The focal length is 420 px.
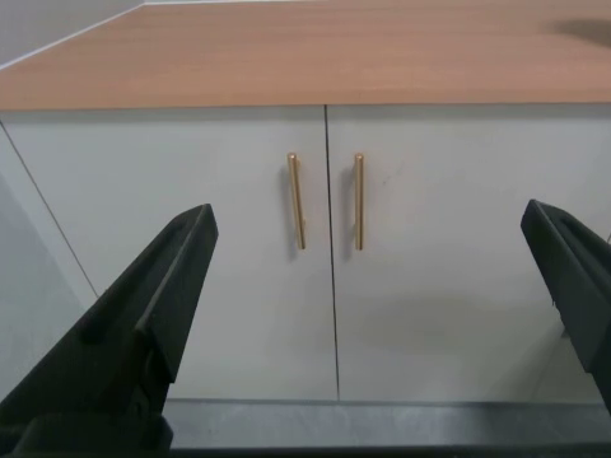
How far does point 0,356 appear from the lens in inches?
22.84

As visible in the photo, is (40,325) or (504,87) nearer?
(504,87)

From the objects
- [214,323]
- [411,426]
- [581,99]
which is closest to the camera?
[581,99]

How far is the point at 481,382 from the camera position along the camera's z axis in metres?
0.840

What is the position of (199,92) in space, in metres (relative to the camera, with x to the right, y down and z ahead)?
(-0.119, -0.155, 0.480)

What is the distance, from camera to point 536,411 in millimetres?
935

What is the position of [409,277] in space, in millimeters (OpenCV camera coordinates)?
(168, 79, 654)

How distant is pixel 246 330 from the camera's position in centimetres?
76.5

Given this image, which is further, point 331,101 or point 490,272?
point 490,272

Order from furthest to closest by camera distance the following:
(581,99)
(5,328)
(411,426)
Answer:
(411,426) > (5,328) > (581,99)

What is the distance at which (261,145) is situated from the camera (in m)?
0.521

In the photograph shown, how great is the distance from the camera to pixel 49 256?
0.665 metres

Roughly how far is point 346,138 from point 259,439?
76.8cm

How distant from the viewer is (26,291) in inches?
24.61

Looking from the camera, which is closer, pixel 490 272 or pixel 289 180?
pixel 289 180

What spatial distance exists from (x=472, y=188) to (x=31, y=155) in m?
0.576

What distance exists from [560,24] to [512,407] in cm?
83.6

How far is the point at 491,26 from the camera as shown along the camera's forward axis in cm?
68.3

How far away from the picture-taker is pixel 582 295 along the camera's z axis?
0.295 feet

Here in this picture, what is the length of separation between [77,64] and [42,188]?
0.586 ft

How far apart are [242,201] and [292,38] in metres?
0.293

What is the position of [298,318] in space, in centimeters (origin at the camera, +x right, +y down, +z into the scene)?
(-1.1, 15.9, 73.7)

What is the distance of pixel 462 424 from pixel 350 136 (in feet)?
2.583
